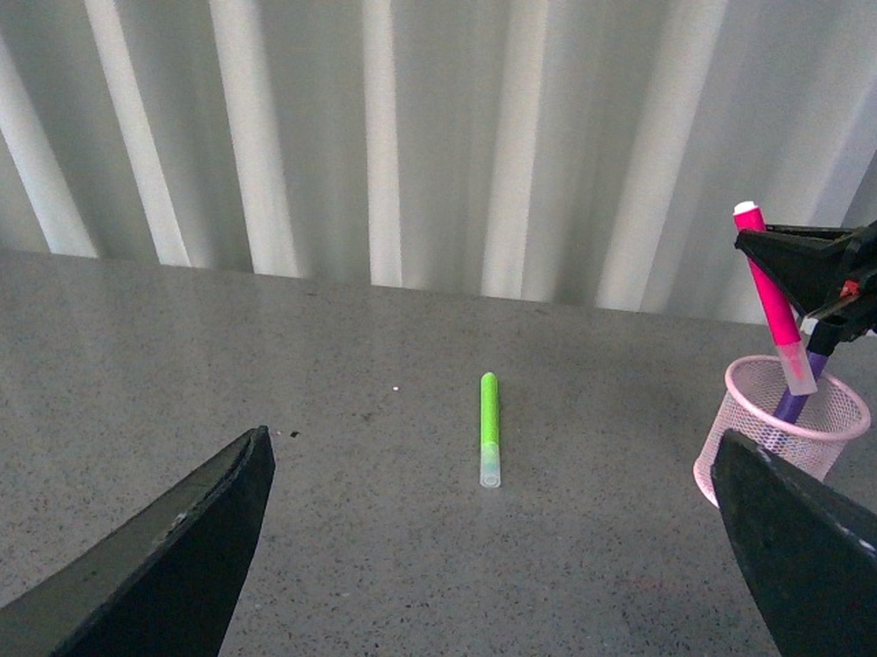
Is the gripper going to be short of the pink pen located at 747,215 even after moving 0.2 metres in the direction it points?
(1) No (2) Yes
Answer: 2
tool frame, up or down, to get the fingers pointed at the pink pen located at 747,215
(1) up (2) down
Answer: 2
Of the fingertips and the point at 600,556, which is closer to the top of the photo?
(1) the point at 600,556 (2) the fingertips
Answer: 2
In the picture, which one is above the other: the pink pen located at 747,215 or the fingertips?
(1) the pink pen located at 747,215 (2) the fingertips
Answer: 1
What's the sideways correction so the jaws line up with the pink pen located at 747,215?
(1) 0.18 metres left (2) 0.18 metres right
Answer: 2
